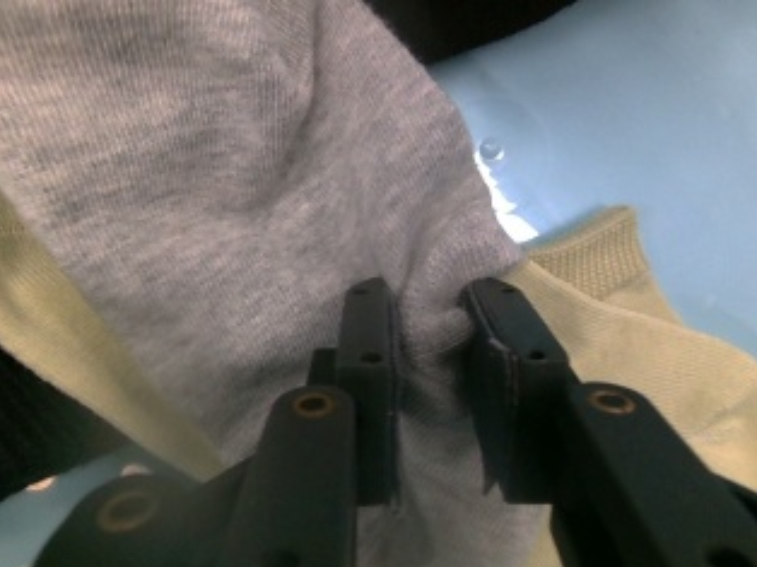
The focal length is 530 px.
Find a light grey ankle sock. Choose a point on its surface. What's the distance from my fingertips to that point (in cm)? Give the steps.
Where the fingertips would meet: at (423, 319), depth ≈ 11.2 cm
Light grey ankle sock: at (218, 143), depth ≈ 8.4 cm
Forward = object depth − fingertip depth = 8.4 − 11.2 = -2.8 cm
Right of the fingertips ≈ -3.5 cm
Down from the fingertips ≈ -3.0 cm
Straight-line distance = √(forward² + right² + down²) = √((-2.8)² + (-3.5)² + (-3.0)²) = 5.4 cm
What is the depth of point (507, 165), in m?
0.117
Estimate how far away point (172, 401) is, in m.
0.084
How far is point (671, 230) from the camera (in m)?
0.120
